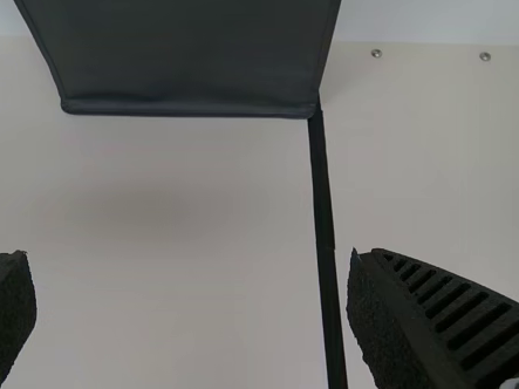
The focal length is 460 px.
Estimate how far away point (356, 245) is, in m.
0.471
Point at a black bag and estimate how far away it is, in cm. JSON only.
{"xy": [144, 34], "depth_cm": 43.3}
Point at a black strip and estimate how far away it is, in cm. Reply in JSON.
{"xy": [319, 155], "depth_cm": 51.6}
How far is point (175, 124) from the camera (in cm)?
53.1
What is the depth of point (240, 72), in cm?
48.2
